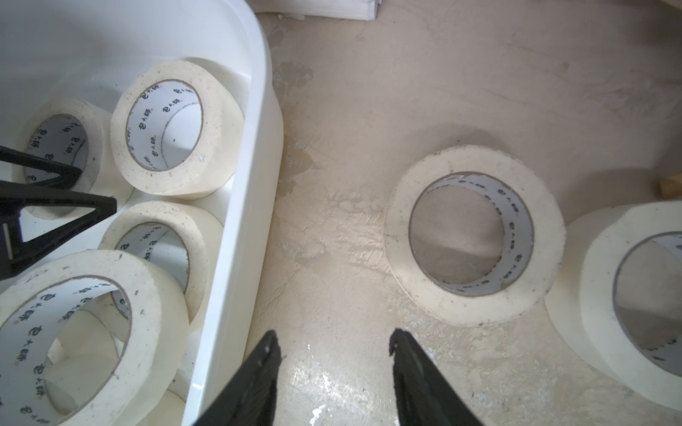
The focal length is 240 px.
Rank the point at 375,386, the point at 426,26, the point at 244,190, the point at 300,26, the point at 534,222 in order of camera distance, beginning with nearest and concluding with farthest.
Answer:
the point at 244,190 < the point at 534,222 < the point at 375,386 < the point at 426,26 < the point at 300,26

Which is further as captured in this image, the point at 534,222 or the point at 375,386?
the point at 375,386

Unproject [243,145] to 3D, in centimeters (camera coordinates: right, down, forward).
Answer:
(-5.5, -3.6, 14.2)

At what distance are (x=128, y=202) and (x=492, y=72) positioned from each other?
38.3cm

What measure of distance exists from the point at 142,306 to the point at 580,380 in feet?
1.030

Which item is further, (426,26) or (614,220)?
(426,26)

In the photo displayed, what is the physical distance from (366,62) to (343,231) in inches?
6.05

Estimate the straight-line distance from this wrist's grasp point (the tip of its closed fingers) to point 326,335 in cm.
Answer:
12.8

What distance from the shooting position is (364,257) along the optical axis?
0.698ft

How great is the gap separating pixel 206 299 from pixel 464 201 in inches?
8.93

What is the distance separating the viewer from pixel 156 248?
249 mm

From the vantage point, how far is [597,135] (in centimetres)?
19.1

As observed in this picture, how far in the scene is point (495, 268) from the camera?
0.189 metres

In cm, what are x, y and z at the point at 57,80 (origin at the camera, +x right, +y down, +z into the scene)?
(-32.8, -14.2, 28.1)

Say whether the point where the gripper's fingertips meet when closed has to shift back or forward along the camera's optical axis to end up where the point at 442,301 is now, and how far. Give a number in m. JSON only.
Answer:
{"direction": "forward", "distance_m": 0.070}

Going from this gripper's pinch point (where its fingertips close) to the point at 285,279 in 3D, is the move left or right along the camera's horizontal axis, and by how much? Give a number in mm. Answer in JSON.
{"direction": "left", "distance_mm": 49}

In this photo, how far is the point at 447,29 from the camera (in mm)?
221

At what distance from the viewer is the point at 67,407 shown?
16.1 cm

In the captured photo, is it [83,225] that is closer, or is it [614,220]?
[614,220]

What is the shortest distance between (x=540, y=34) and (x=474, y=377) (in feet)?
0.900

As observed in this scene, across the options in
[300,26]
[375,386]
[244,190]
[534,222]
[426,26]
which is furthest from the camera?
[300,26]

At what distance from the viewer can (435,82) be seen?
0.218 meters

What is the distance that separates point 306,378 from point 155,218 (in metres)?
0.186

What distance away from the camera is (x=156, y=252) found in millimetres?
249

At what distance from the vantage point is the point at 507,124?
20.4cm

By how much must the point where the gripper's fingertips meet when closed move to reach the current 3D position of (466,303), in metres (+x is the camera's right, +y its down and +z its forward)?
(0.087, 0.008, 0.068)

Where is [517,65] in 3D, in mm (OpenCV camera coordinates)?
(156, -117, 207)
